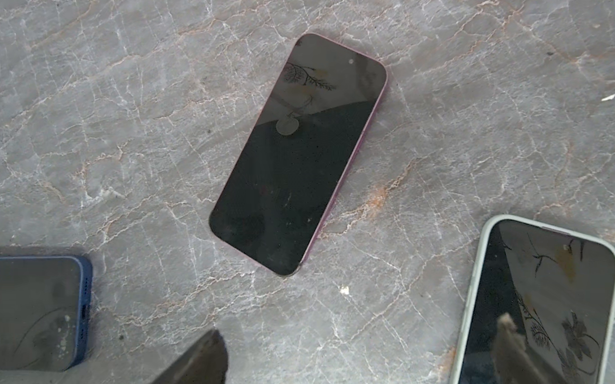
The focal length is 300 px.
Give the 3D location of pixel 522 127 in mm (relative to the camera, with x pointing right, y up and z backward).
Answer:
(139, 39, -174)

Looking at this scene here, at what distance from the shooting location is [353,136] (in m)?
0.195

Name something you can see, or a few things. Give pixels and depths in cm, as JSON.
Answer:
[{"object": "pale-edged phone", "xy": [567, 280], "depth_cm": 15.4}, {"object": "pink-edged phone", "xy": [298, 154], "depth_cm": 20.5}]

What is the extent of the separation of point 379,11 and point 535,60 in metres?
0.110

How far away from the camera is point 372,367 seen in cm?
18.9

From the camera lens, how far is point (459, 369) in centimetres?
16.8

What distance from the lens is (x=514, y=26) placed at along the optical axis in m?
0.180

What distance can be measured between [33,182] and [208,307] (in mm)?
168

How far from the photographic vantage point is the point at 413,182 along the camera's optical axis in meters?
0.191

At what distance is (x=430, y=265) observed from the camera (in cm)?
18.4

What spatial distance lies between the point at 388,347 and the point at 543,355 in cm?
8.7

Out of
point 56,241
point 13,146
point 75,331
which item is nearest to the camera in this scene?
point 75,331

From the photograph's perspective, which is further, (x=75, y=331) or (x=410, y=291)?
(x=75, y=331)

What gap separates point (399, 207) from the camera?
0.631 feet

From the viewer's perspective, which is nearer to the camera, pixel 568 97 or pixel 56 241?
pixel 568 97

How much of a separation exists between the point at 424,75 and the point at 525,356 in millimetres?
169

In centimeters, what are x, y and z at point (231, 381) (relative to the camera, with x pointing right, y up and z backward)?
(-4.6, -11.3, -21.3)

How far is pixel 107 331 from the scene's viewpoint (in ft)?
0.790
